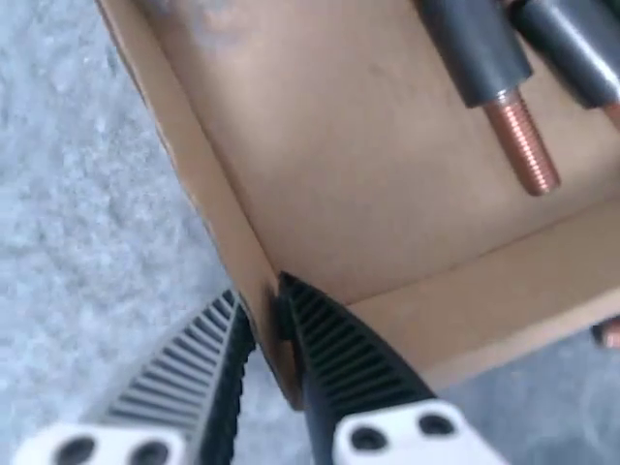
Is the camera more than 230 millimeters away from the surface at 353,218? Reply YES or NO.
NO
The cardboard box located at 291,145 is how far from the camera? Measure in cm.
About 14.5 centimeters
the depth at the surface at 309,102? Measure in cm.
About 14.3 centimeters
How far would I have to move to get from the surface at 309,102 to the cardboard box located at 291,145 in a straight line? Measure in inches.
About 0.6 inches
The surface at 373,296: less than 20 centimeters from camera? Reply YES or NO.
YES
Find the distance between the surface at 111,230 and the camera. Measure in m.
About 0.153 meters
